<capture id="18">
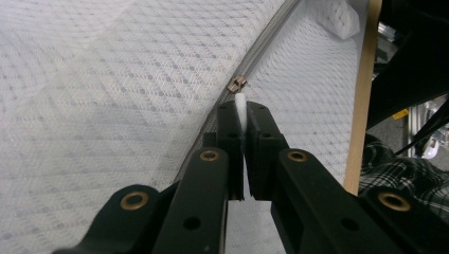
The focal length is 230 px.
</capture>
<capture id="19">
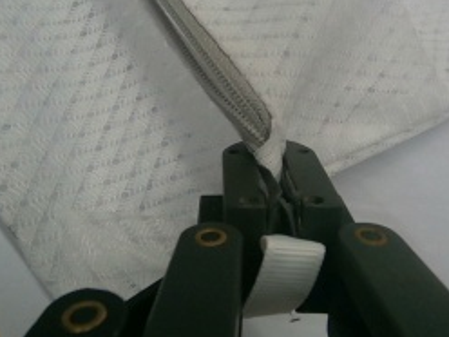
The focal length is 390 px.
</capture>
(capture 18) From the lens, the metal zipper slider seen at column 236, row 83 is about 16.3 centimeters away.
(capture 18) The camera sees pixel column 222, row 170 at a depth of 7.0 centimeters.
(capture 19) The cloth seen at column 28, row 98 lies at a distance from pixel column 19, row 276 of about 6.5 centimeters.
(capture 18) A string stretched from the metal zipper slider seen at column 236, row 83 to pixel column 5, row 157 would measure 13.2 centimeters.
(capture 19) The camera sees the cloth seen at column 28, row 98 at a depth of 14.9 centimeters.
